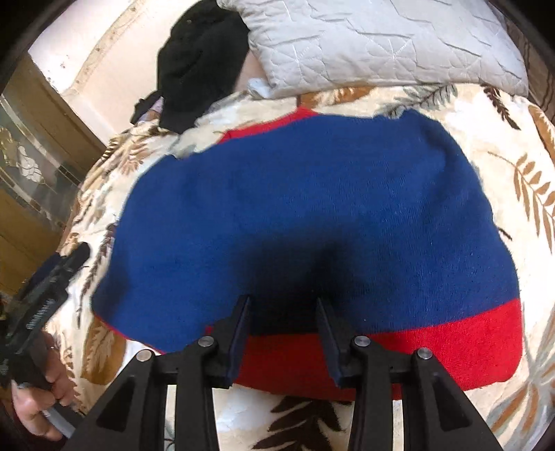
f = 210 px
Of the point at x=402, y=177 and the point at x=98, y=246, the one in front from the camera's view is the point at x=402, y=177.
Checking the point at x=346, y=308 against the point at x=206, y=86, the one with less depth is the point at x=346, y=308.
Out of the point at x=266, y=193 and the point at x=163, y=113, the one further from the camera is the point at x=163, y=113.
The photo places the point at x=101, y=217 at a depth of 35.2 cm.
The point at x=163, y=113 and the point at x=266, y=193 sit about 48.0 cm from each other.
